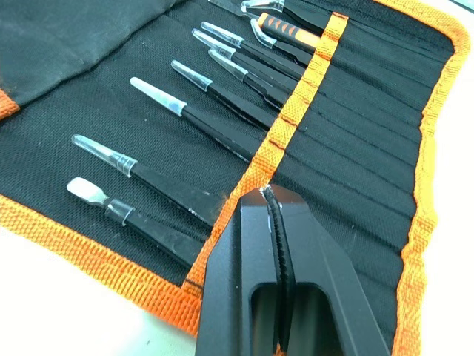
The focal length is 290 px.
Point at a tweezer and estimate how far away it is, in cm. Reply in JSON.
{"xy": [172, 241], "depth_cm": 9.7}
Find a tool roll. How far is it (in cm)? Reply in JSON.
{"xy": [348, 144], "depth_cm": 13.3}
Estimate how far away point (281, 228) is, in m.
0.070
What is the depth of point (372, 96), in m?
0.155
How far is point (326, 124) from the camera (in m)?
0.138
